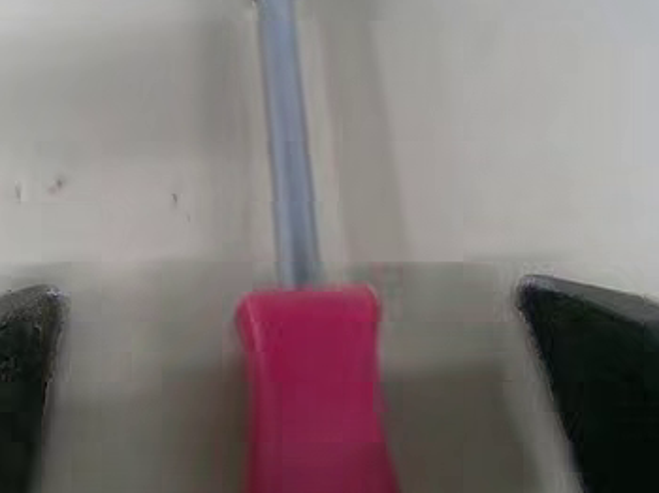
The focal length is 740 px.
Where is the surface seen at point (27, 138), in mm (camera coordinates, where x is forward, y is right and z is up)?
(107, -45, 16)

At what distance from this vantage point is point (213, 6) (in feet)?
0.394

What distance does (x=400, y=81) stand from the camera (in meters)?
0.121

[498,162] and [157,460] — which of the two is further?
[498,162]

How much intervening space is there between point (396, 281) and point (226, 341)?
0.025 m

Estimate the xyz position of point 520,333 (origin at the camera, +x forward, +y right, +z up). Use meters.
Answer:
(0.109, 0.026, -0.012)

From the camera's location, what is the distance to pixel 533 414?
0.341 feet

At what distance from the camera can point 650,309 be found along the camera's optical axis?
0.280 ft

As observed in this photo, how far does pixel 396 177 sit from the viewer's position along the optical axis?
114 millimetres

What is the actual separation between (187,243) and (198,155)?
1.4cm

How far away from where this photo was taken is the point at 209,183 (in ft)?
0.355

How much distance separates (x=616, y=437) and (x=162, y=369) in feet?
0.178

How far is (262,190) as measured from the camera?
0.109m

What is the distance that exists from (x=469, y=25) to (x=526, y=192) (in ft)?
0.104

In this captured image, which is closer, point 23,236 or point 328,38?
point 23,236

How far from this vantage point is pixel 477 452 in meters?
0.100

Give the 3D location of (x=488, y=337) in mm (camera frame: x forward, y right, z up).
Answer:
(107, 22, -13)

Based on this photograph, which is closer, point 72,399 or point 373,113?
point 72,399

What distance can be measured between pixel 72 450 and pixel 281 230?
0.132 feet

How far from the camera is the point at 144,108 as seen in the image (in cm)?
11.1

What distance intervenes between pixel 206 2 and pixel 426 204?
0.049 m
